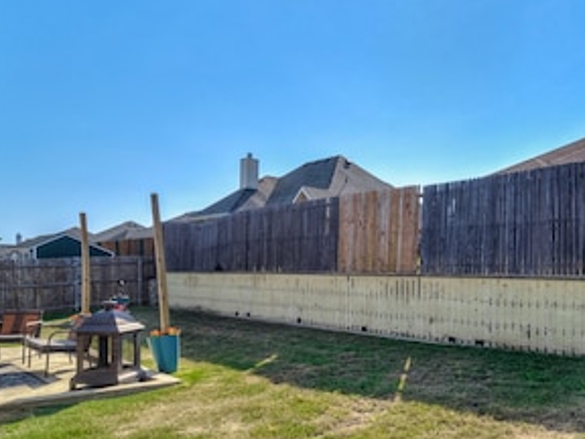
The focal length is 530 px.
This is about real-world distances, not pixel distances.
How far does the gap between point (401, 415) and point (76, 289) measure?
15923 millimetres

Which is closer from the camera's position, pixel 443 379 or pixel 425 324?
pixel 443 379

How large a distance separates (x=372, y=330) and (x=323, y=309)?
1.68 m

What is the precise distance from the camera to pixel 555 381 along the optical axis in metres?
6.12

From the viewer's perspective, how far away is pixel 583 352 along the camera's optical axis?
7.45 m

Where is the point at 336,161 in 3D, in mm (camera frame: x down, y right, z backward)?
(-2529, 2250, -25849)

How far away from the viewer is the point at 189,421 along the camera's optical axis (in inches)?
214

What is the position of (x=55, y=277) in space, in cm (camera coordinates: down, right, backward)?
(210, -768, -1836)

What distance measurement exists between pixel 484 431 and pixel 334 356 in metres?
4.57

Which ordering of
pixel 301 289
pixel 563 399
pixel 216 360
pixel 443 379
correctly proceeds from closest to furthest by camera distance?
1. pixel 563 399
2. pixel 443 379
3. pixel 216 360
4. pixel 301 289

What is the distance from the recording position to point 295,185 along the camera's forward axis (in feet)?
87.9

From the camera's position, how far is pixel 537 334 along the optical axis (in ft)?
26.6

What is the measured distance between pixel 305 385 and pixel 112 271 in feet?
48.3

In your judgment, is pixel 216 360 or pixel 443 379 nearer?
pixel 443 379

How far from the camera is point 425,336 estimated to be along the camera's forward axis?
392 inches

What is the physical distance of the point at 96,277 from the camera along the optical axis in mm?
19513

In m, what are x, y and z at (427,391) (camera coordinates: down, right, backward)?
(2.14, 1.68, -6.15)

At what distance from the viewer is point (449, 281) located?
9.63m

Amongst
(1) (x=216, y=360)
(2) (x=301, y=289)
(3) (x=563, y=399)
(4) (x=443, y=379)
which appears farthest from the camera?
(2) (x=301, y=289)

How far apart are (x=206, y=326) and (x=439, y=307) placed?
668cm

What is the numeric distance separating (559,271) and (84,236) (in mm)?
8238

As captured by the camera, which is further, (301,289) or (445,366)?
(301,289)

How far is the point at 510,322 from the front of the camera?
8.51 metres
